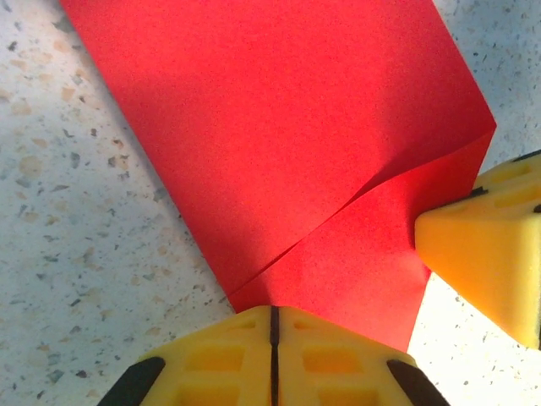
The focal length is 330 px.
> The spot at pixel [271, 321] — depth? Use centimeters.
7.8 centimeters
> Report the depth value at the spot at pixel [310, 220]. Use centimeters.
10.2 centimeters
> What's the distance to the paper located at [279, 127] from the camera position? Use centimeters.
9.6 centimeters
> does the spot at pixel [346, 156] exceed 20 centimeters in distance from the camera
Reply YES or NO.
NO
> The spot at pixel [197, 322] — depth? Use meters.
0.092 meters
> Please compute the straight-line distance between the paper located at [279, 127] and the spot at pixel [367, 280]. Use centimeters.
5.8 centimeters
